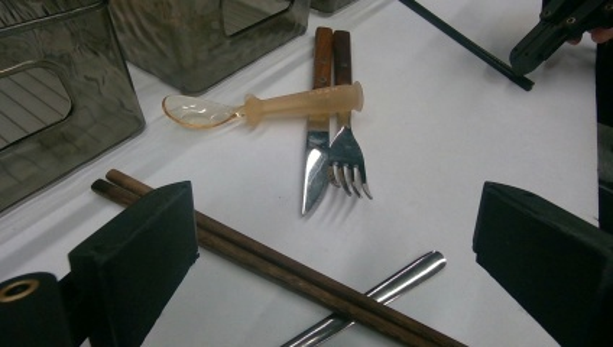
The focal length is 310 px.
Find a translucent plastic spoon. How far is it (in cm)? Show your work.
Location: (198, 113)
Opposite edges: (165, 113), (362, 100)
Apparent span = √((362 − 165)² + (113 − 100)²) = 197 px
Actual span ≈ 12.9 cm
Depth = focal length × actual span ÷ apparent span = 310 × 12.9 ÷ 197 = 20.3 cm
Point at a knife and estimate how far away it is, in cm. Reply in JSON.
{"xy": [318, 123], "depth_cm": 21.1}
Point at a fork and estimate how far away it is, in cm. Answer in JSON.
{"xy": [347, 169], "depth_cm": 19.1}
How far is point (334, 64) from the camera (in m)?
0.256
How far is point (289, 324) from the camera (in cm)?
13.3
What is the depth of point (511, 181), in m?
0.204
